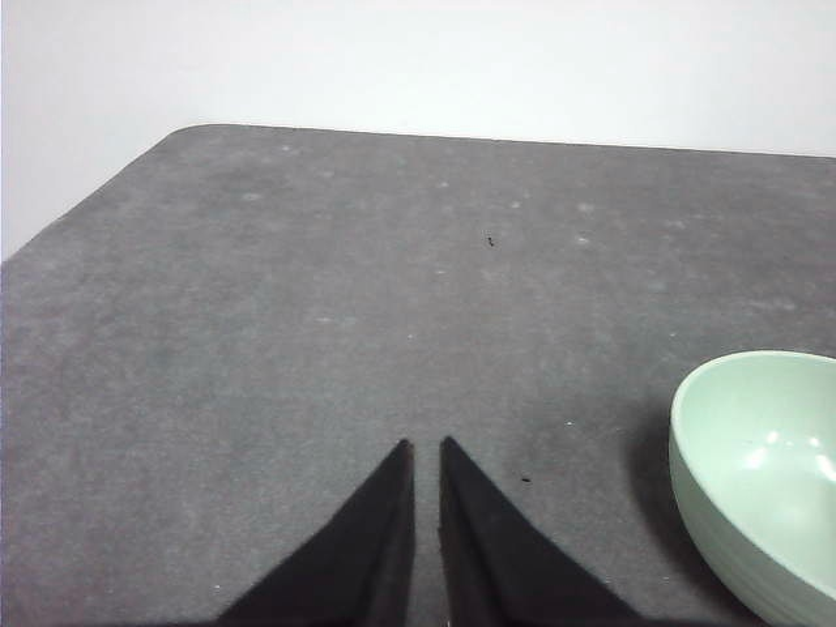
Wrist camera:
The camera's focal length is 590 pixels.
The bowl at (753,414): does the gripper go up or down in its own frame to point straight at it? down
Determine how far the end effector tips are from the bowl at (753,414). 206 mm
